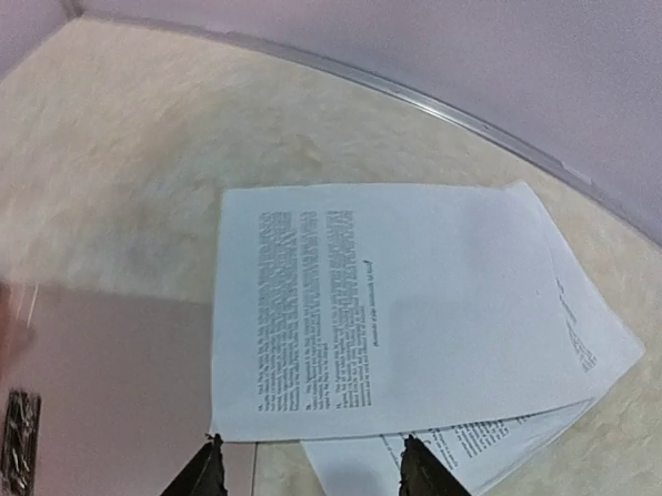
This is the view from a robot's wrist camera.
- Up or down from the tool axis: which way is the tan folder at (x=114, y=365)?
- Down.
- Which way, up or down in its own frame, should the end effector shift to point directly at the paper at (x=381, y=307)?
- Down.
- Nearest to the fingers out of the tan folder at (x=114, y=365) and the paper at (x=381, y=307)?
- The paper.
